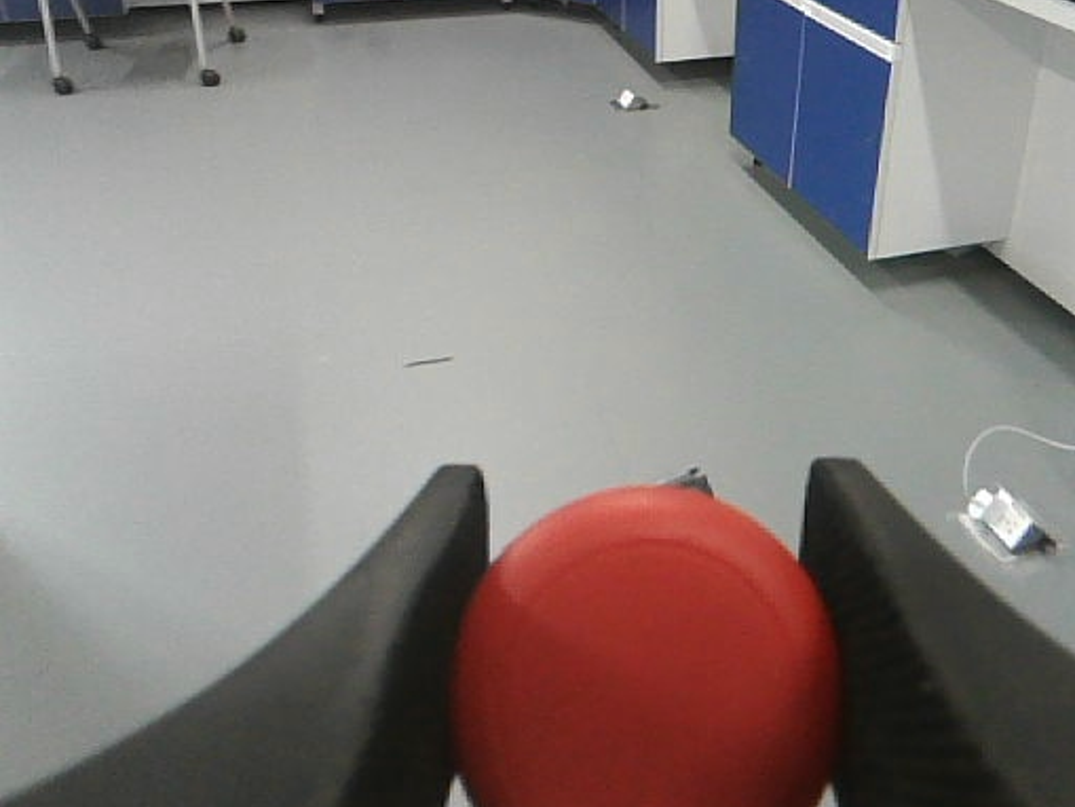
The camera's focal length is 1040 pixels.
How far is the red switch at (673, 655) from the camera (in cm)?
10.2
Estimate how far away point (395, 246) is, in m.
2.419
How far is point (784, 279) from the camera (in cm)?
227.5
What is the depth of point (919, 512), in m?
1.626
